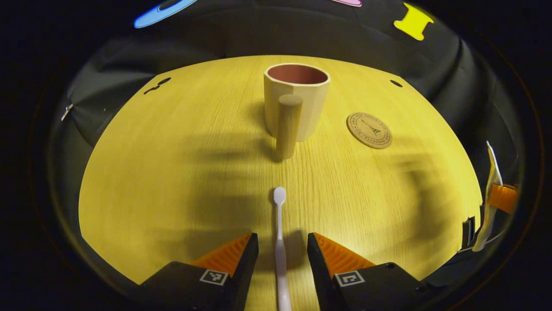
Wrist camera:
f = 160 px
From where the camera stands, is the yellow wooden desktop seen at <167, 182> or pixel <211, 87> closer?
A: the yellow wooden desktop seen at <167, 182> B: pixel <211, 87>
A

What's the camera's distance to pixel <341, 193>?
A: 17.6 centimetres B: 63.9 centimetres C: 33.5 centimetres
A

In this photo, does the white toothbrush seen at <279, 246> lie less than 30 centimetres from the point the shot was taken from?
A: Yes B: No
A

